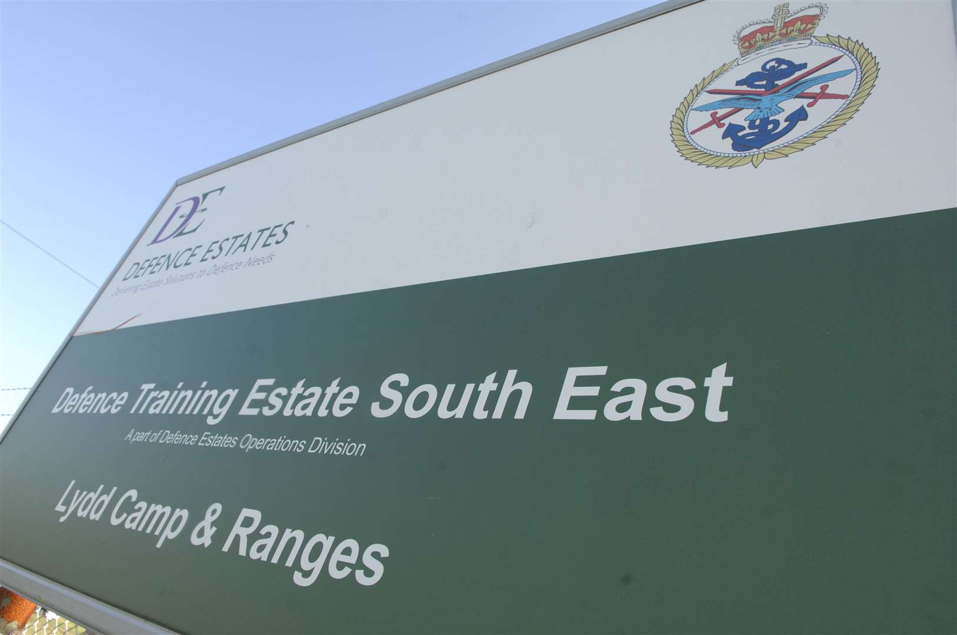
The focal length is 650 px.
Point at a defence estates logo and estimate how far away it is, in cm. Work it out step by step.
Pixel: (201, 251)
Endpoints: (126, 268), (294, 221)
Size in pixels = √((294 - 126)² + (268 - 221)²) = 174 px
Physical size ≈ 40.0 cm
Depth = focal length · physical size / size in pixels = 650 · 40.0 / 174 = 149.4 cm
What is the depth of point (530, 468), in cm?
70.5
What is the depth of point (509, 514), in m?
0.69
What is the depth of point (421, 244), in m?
1.03
